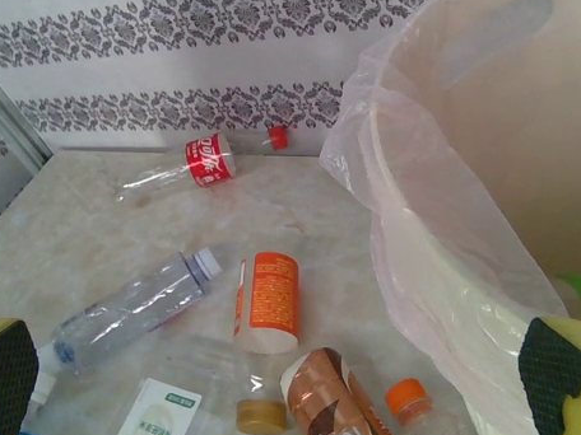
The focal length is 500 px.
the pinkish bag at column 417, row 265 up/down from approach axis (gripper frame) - 32 millimeters down
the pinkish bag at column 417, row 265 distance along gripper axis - 63 millimeters
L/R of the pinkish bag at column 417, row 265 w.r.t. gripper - Right
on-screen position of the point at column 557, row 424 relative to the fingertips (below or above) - Below
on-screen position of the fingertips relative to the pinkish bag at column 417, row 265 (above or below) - Below
